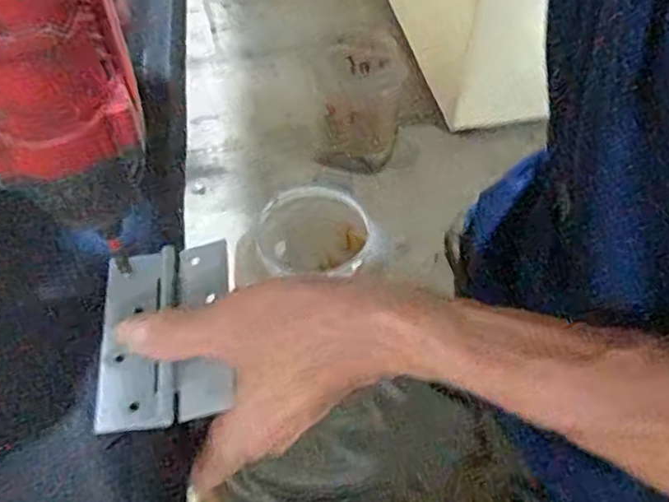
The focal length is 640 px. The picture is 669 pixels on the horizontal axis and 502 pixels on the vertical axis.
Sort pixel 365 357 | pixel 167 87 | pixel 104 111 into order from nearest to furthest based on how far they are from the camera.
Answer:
1. pixel 104 111
2. pixel 365 357
3. pixel 167 87

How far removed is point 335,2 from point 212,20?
0.261m

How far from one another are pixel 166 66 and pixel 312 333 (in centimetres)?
26.8

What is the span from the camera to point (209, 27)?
1207mm

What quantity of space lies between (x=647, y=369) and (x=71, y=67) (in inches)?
9.96

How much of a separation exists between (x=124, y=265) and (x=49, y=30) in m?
0.164

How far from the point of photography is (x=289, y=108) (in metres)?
1.069

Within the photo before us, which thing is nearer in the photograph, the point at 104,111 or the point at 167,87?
the point at 104,111

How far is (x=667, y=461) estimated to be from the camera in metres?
0.264

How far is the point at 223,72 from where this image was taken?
1.108 metres

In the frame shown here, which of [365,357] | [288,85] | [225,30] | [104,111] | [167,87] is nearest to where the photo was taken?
[104,111]

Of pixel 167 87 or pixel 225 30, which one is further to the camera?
pixel 225 30

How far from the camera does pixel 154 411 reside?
0.286m

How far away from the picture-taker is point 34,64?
199mm

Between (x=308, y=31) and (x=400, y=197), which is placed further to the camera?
(x=308, y=31)

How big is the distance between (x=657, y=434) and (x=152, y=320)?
224mm

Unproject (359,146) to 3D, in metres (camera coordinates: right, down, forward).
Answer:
(0.038, -0.158, 0.973)

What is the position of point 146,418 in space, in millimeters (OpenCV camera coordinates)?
(-85, 75, 286)

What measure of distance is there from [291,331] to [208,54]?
38.55 inches

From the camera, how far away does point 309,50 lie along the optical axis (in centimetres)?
120.3

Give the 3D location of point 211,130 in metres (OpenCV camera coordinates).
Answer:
(-0.198, -0.195, 1.033)

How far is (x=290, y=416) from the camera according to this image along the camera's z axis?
0.916 ft

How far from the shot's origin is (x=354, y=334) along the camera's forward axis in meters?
0.269
